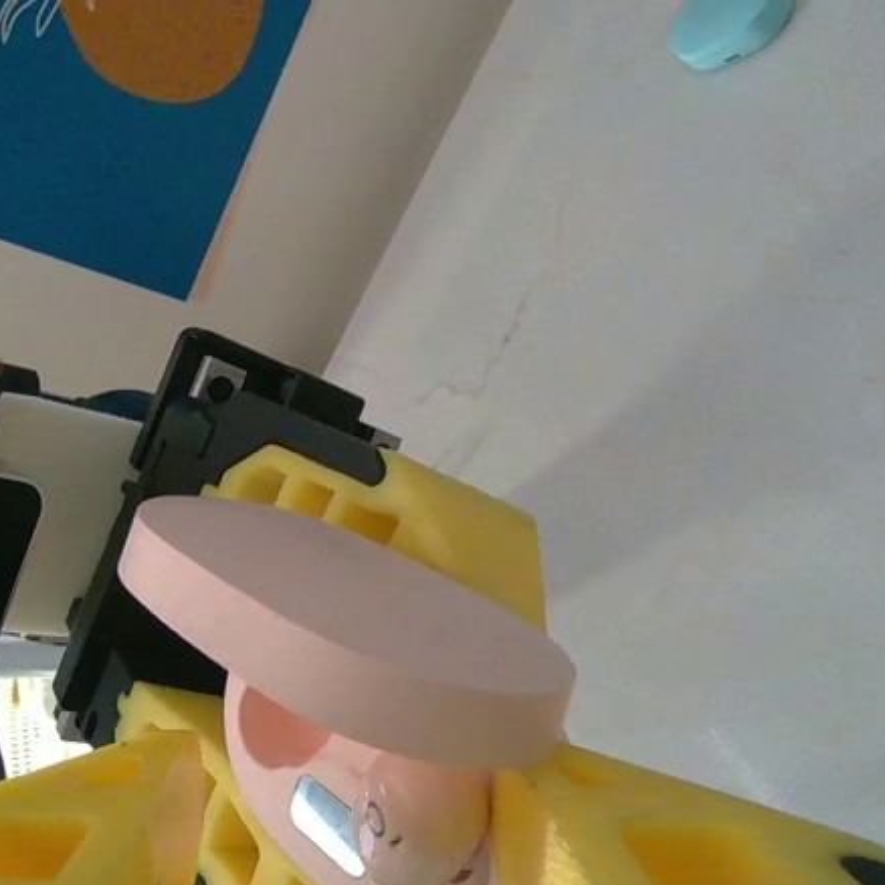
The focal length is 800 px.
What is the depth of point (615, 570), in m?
0.437
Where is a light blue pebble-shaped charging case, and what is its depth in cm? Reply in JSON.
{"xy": [718, 31], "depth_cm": 42.1}
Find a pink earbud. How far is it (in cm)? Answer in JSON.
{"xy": [421, 813], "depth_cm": 8.7}
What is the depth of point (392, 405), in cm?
64.5
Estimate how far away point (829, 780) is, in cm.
32.8
